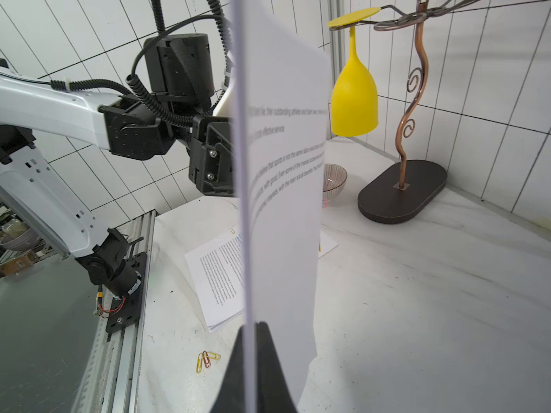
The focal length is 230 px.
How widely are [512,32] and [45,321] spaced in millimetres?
1046

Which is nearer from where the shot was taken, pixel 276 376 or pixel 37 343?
pixel 276 376

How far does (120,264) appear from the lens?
0.46 metres

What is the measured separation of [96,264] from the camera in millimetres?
416

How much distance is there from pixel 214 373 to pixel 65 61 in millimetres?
718

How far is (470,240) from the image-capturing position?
446mm

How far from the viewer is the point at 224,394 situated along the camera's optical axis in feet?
0.20

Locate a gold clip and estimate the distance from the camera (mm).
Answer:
(207, 361), 372 mm

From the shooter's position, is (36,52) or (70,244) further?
(36,52)

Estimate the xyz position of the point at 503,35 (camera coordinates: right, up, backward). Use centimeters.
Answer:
(35.6, 25.0, -40.4)

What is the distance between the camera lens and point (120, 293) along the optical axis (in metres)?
0.48

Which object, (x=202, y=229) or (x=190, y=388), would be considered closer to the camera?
(x=190, y=388)

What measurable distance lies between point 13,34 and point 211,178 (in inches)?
25.62

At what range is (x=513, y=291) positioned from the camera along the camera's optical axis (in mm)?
372

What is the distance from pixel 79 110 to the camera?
262mm

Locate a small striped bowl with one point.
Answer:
[334, 179]

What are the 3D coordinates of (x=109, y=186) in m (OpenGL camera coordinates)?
(-0.524, 0.061, -0.676)

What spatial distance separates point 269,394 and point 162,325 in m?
0.47

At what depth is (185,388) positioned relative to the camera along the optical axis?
13.71 inches
